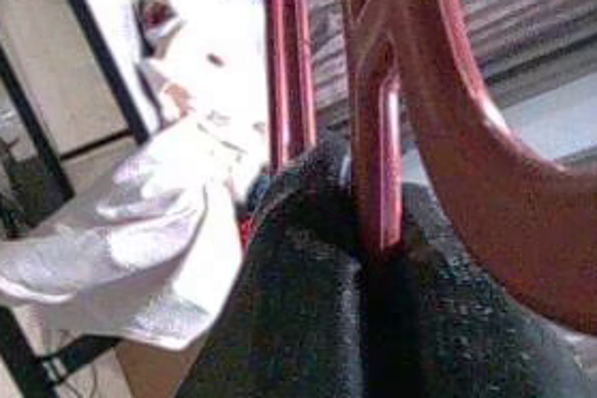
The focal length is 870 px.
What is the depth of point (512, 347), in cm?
6.5
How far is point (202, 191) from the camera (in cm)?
75.3
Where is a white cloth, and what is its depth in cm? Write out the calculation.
Pixel: (138, 257)
Edge pixels: (88, 189), (185, 345)
Size in pixels = sqrt((185 - 88)^2 + (345 - 189)^2) = 184 px
Real size ≈ 15.7 cm
Depth = focal length * real size / size in pixels = 870 * 15.7 / 184 = 74.2 cm
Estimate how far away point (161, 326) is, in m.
0.730
